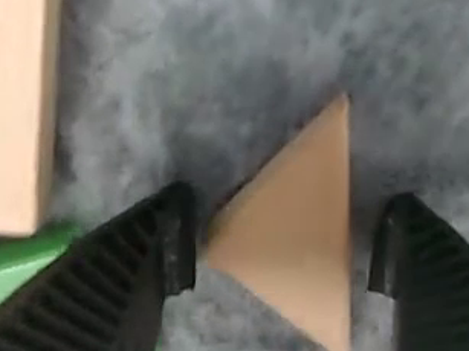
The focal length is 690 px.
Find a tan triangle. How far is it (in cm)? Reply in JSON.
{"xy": [281, 241], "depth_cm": 11.4}
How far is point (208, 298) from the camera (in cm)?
12.6
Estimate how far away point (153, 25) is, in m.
0.107
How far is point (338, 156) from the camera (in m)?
0.108
